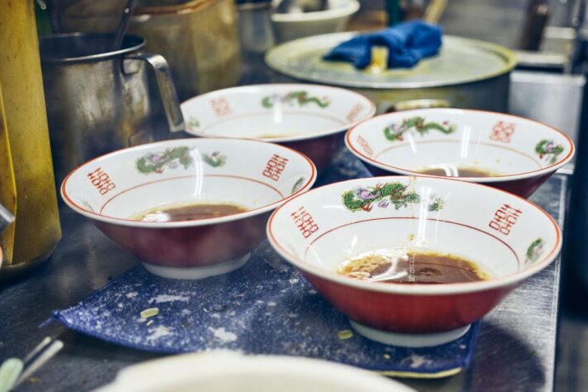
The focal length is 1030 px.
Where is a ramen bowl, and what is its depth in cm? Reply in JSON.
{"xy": [417, 230], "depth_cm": 87.0}
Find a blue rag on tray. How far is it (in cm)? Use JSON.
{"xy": [252, 315], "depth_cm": 82.2}
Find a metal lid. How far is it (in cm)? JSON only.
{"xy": [423, 75], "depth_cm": 122.4}
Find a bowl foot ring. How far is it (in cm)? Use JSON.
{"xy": [409, 336], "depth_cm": 75.9}
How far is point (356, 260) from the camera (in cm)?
84.1
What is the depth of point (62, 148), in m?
0.974
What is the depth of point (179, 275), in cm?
87.0
